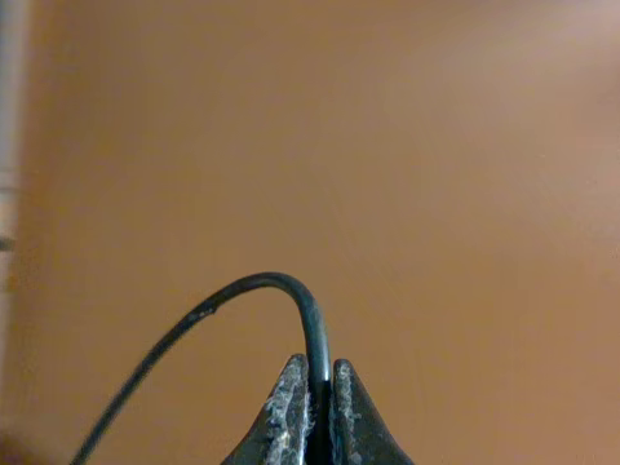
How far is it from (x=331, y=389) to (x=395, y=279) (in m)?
0.339

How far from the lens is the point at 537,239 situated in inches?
14.17

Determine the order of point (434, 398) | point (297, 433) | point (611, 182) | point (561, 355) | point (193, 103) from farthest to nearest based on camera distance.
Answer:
1. point (193, 103)
2. point (434, 398)
3. point (561, 355)
4. point (611, 182)
5. point (297, 433)

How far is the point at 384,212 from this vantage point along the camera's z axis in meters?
0.404

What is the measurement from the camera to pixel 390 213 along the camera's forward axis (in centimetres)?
40.2

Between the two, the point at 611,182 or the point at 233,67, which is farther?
the point at 233,67

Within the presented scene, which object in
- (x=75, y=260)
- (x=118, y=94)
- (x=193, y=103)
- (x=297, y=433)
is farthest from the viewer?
(x=75, y=260)

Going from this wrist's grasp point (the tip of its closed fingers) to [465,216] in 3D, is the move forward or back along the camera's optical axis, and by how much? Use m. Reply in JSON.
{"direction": "forward", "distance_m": 0.283}

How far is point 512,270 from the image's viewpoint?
37.1cm

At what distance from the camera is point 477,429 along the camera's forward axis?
0.408 metres

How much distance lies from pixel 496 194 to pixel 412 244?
0.088m

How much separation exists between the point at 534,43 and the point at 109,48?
446mm

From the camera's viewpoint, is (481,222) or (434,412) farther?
(434,412)

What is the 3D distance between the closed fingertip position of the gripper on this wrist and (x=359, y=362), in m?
0.360

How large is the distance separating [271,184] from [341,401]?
1.249 feet

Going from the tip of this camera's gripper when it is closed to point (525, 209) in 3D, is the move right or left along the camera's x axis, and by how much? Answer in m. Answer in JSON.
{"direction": "right", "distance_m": 0.186}

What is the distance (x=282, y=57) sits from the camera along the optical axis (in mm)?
417

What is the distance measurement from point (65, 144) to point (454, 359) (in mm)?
520

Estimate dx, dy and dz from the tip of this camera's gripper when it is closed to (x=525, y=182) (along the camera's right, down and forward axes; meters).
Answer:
(0.184, -0.078, 0.262)

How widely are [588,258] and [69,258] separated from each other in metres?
0.594

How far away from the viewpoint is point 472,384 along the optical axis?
401 mm

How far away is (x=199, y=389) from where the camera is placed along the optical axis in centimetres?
52.8

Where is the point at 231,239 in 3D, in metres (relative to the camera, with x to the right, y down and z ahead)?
(-0.086, 0.008, 0.468)

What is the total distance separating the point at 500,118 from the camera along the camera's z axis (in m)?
0.357

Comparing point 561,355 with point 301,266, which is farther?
point 301,266

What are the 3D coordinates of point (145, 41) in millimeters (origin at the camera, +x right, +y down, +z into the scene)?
(-182, -212, 469)

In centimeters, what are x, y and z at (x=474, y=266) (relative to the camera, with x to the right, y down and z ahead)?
(15.2, 3.2, 38.2)
